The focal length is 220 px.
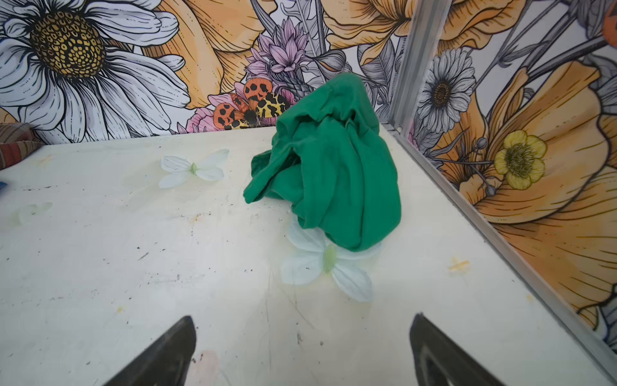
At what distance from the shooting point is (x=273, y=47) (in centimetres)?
37.0

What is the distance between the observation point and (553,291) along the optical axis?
0.780 ft

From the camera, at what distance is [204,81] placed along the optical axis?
0.39m

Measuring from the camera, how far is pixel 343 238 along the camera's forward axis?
193mm

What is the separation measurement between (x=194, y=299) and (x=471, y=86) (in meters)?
0.43

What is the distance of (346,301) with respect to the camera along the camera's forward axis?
0.19 metres

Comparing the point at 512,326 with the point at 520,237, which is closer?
the point at 512,326

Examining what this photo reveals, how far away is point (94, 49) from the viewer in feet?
1.11

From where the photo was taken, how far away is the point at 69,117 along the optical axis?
0.39 meters

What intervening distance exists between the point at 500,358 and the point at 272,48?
0.46 meters

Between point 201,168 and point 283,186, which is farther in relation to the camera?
point 201,168

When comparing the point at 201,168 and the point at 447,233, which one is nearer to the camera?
the point at 447,233

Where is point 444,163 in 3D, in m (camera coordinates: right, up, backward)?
(0.250, 0.066, -0.379)

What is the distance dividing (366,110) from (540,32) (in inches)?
7.79

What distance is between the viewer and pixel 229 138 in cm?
38.9

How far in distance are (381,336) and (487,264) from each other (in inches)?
5.22

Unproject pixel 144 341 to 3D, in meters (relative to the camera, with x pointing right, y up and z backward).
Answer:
(-0.123, -0.100, -0.167)

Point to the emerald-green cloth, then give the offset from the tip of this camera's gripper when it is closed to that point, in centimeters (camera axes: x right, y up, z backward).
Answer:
[330,174], offset (2.5, 7.4, -8.9)
